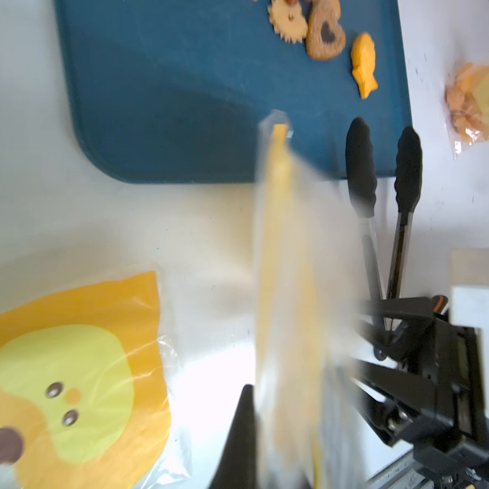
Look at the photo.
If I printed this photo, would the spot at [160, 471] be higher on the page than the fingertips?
No.
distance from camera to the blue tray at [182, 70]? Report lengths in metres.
0.210 metres, roughly.
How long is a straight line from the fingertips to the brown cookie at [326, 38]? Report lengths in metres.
0.312 metres away.
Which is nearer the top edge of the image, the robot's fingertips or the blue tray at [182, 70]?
The blue tray at [182, 70] is closer to the top edge than the robot's fingertips.
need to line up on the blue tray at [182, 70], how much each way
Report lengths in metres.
Shift 0.061 metres left and 0.105 metres up.
